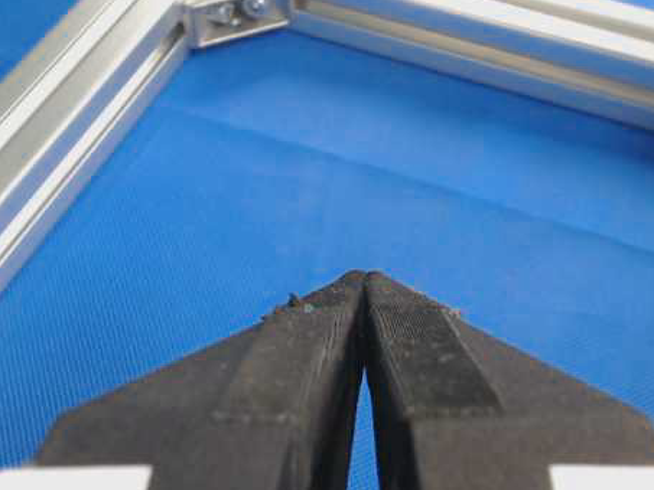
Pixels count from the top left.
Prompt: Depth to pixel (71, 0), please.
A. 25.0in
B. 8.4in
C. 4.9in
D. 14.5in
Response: D. 14.5in

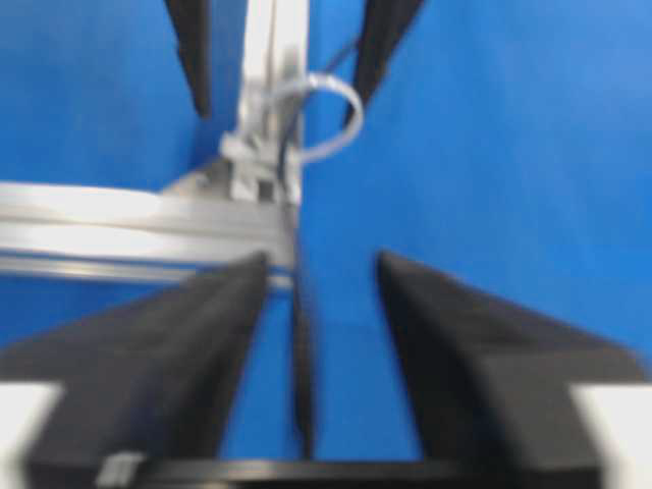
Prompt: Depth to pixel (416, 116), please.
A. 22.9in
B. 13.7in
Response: B. 13.7in

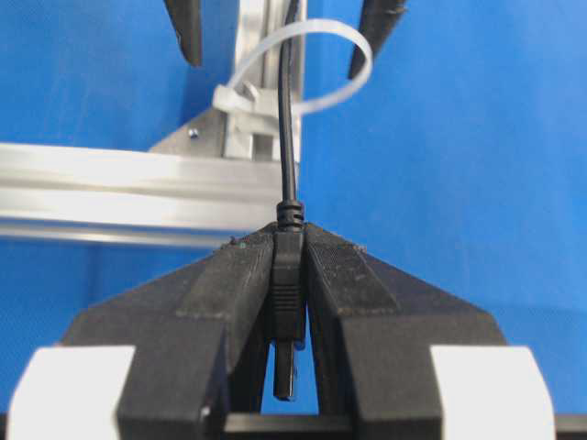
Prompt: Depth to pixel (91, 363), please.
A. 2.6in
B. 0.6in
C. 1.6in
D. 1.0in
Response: A. 2.6in

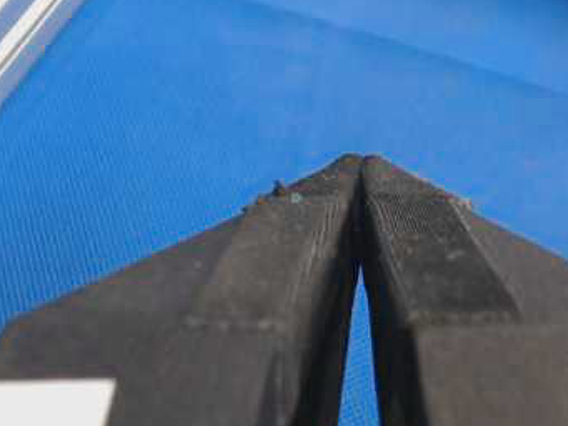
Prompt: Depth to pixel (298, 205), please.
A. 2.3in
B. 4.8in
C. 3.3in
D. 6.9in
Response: B. 4.8in

